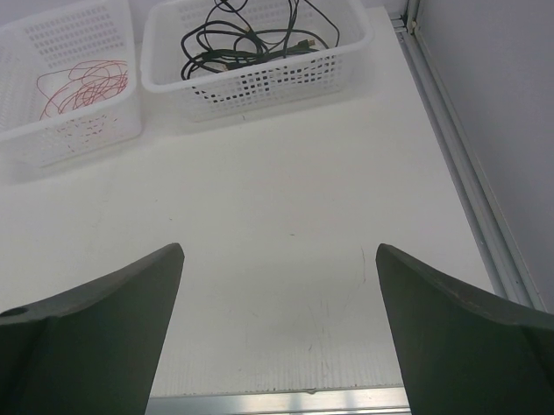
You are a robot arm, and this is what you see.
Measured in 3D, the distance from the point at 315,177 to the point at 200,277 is 20.9 cm.
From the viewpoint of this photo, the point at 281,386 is 35.1 cm away.
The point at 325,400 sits 34.1 cm from the camera.
